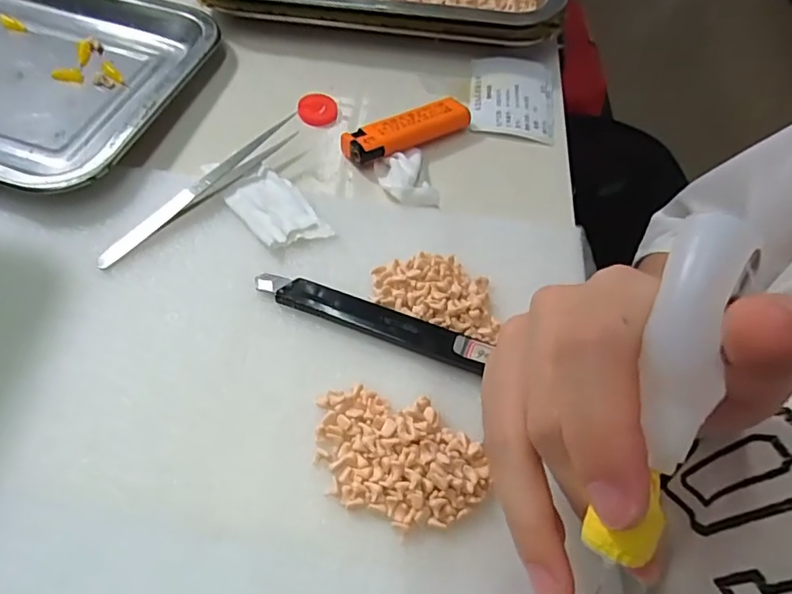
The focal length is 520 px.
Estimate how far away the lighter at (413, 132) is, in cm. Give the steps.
Edges: (342, 153), (468, 109)
Actual size parallel to the image plane ~ 8.1 cm
Size in pixels = sqrt((468 - 342)**2 + (153 - 109)**2) = 133 px
Depth = focal length * actual size / size in pixels = 520 * 8.1 / 133 = 31.7 cm
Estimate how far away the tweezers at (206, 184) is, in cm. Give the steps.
Edges: (98, 266), (296, 113)
Actual size parallel to the image plane ~ 13.8 cm
Size in pixels = sqrt((296 - 98)**2 + (266 - 113)**2) = 250 px
Depth = focal length * actual size / size in pixels = 520 * 13.8 / 250 = 28.7 cm
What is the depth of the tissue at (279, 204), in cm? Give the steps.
Edges: (263, 168), (325, 239)
Actual size parallel to the image plane ~ 5.1 cm
Size in pixels = sqrt((325 - 263)**2 + (239 - 168)**2) = 94 px
Depth = focal length * actual size / size in pixels = 520 * 5.1 / 94 = 28.2 cm
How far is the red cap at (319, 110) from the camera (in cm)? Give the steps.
Edges: (296, 110), (338, 110)
Actual size parallel to the image plane ~ 2.6 cm
Size in pixels = 338 - 296 = 42 px
Depth = focal length * actual size / size in pixels = 520 * 2.6 / 42 = 32.2 cm
